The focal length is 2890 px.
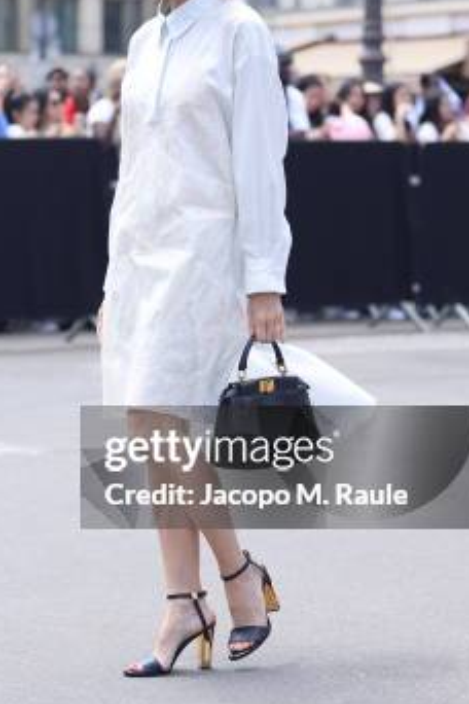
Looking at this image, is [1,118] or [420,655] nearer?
[420,655]

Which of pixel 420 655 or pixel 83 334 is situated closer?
pixel 420 655

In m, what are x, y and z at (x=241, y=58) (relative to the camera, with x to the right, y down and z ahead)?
(0.02, -0.70, 6.91)

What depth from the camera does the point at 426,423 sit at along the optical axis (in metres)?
13.2

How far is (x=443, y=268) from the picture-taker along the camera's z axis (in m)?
19.7

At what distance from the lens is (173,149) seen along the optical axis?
6935mm

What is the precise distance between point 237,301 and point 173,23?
27.2 inches

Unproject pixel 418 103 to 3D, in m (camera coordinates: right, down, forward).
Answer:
(1.46, -1.97, 22.89)

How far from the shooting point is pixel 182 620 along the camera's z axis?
7.15m

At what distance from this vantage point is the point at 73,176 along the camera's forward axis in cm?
1841

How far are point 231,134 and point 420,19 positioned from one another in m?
41.3

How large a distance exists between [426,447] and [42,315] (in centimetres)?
682

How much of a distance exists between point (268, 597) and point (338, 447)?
742 millimetres

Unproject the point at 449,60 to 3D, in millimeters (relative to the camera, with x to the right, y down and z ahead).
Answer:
(3407, -4611, 45701)

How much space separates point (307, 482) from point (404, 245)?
11.9m

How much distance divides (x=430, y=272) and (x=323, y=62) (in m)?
27.5

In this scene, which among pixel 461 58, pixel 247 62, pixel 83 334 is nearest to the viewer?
pixel 247 62

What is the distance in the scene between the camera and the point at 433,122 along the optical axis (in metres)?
22.9

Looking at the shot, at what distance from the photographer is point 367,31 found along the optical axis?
2977cm

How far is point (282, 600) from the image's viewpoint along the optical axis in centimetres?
840

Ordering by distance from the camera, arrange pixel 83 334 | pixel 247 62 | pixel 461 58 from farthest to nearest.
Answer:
pixel 461 58 > pixel 83 334 > pixel 247 62

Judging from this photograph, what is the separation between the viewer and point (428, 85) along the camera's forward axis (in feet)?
79.4

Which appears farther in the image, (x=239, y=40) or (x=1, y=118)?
(x=1, y=118)
